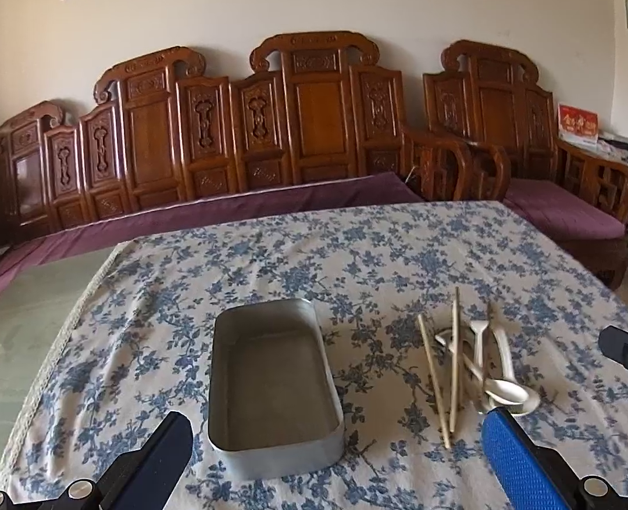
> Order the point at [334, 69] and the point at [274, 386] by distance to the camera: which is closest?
point at [274, 386]
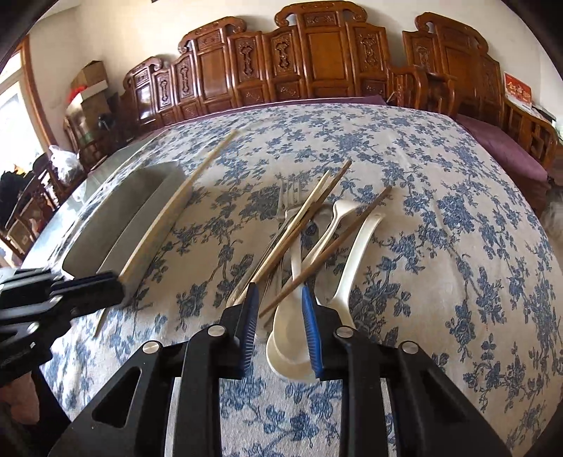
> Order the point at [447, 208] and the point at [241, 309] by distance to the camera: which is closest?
point at [241, 309]
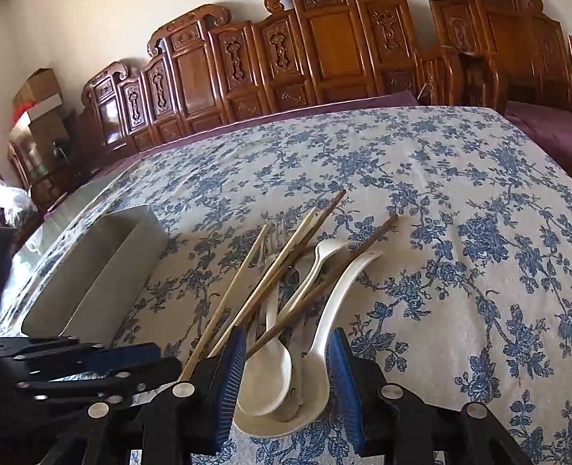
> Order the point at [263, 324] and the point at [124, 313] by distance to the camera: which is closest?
point at [263, 324]
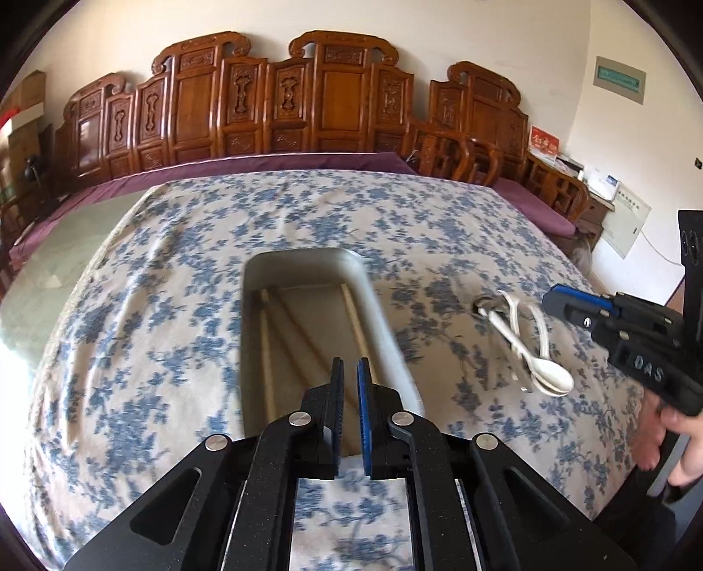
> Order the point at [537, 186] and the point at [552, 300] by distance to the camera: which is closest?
point at [552, 300]
